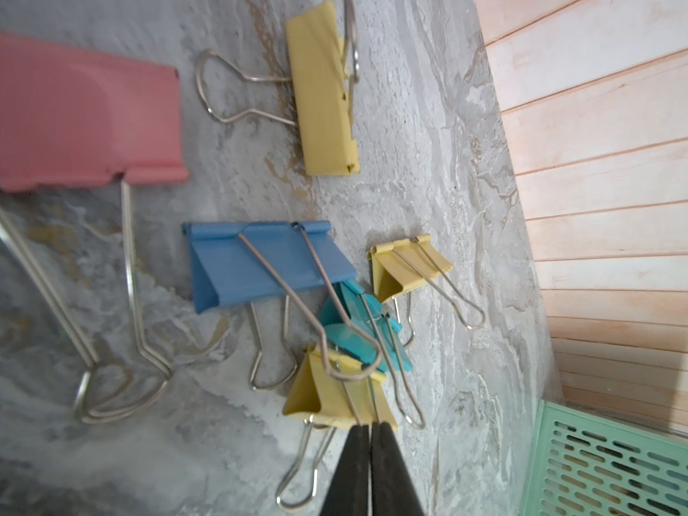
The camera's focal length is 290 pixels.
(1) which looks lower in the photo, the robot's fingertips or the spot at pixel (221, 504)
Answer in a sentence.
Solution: In the photo, the spot at pixel (221, 504) appears lower than the robot's fingertips.
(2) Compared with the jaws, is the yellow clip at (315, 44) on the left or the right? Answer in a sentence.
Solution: Relative to the end effector, the yellow clip at (315, 44) falls on the left.
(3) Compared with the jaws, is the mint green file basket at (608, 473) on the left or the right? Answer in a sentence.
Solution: Relative to the end effector, the mint green file basket falls on the right.
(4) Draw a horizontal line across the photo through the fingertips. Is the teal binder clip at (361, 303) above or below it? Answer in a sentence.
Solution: The teal binder clip at (361, 303) appears above the fingertips in the photo.
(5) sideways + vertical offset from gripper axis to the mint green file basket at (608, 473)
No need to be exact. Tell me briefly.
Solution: The gripper should go 0.29 m right and 0.28 m down.
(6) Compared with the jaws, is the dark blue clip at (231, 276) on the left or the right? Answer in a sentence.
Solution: Relative to the end effector, the dark blue clip at (231, 276) falls on the left.
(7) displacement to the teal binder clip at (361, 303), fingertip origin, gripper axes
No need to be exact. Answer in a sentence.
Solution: Using the gripper's own axes, the move from the fingertips to the teal binder clip at (361, 303) is 0.00 m left, 0.02 m up and 0.05 m forward.
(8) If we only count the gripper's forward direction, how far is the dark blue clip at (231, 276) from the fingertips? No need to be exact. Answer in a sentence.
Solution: In the gripper's forward direction, the gap from the tips to the dark blue clip at (231, 276) measures 0.01 m.
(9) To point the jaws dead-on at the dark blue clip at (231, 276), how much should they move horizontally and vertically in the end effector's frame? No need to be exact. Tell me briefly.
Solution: Shift 0.04 m left and 0.05 m up.
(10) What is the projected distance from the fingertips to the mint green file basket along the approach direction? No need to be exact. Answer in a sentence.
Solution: The approach-axis offset between the TCP and the mint green file basket is 0.15 m.
